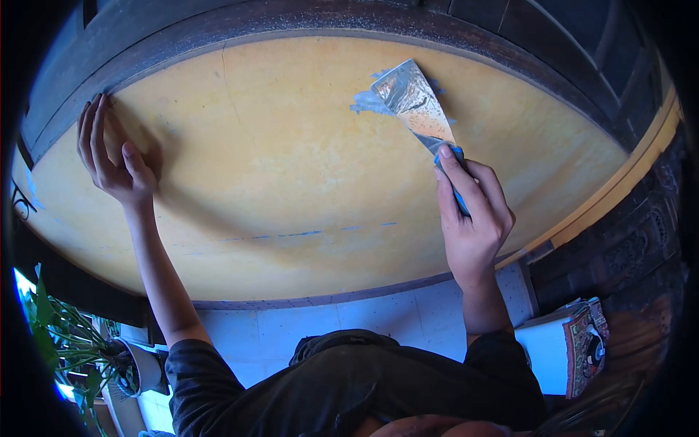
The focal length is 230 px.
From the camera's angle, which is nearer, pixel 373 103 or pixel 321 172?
pixel 373 103

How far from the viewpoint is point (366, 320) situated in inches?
57.18

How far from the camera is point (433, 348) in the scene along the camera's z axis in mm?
1399

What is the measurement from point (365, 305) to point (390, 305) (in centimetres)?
17.9

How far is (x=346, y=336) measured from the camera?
44.6cm

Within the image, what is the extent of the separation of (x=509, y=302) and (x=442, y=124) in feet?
6.526

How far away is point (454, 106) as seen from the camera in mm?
213

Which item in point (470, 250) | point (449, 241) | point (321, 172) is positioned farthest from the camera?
point (321, 172)

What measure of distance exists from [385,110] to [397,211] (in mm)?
229

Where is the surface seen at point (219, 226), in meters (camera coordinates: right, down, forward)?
(-0.245, 0.029, 0.358)

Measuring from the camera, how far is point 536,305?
55.40 inches

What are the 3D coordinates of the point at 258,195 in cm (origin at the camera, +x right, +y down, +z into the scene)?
(-13.6, -2.2, 30.3)

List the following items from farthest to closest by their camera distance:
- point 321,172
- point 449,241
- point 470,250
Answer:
point 321,172, point 449,241, point 470,250

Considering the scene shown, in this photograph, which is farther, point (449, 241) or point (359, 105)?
point (449, 241)

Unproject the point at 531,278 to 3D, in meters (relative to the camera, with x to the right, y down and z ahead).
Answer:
(1.693, 0.640, 1.563)

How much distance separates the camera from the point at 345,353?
360mm

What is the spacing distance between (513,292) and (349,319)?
1.445 m

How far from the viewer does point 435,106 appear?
0.178 meters

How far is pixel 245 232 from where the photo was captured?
400mm

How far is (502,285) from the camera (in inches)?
61.59

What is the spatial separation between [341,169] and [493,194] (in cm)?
18.6

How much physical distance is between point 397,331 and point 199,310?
1.544 m

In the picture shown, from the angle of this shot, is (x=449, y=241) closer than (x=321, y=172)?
Yes
